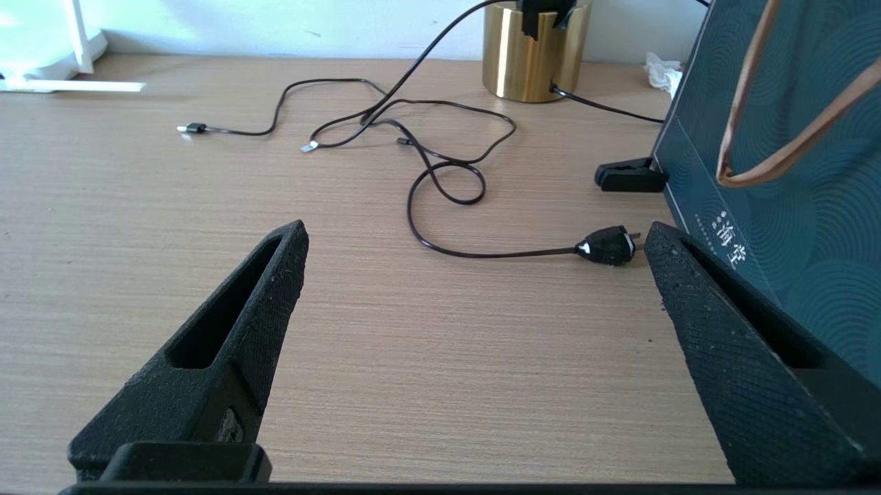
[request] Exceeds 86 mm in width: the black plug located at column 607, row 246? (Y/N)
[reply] N
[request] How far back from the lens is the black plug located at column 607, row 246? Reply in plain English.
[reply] The camera is separated from the black plug located at column 607, row 246 by 344 mm.
